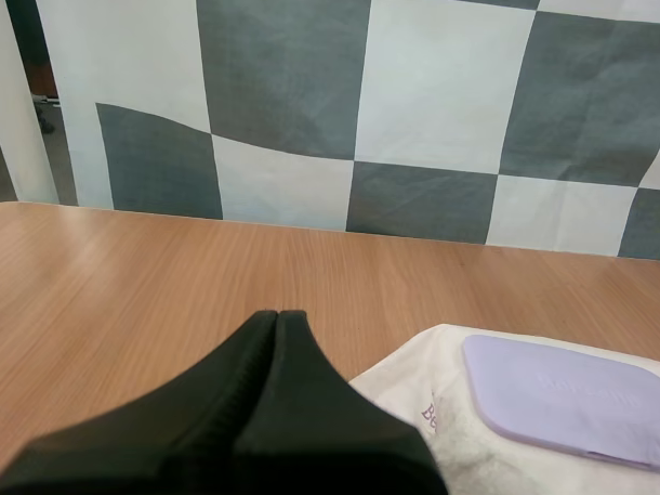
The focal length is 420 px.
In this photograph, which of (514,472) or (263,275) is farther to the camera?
(263,275)

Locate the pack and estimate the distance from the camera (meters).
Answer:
(457,467), 0.177 meters

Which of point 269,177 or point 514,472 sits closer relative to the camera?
point 514,472

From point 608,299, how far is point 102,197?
560 millimetres

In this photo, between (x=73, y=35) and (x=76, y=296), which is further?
(x=73, y=35)

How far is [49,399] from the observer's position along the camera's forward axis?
254 millimetres

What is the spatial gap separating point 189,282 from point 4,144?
0.915 ft

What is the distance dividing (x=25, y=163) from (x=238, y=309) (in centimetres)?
32.3

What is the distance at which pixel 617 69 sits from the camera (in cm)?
40.9

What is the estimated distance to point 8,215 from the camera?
429mm

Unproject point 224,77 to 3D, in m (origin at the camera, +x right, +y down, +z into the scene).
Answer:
(-0.104, -0.167, 0.413)

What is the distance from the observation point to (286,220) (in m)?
0.471

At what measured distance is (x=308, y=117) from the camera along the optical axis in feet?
1.391

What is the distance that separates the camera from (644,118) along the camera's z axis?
422 mm

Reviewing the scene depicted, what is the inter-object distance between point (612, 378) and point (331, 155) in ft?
1.031

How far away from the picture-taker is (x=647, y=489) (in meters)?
0.163

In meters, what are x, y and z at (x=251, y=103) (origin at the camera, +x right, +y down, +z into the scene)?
(-0.079, -0.144, 0.421)

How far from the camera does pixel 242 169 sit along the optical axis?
0.453 m
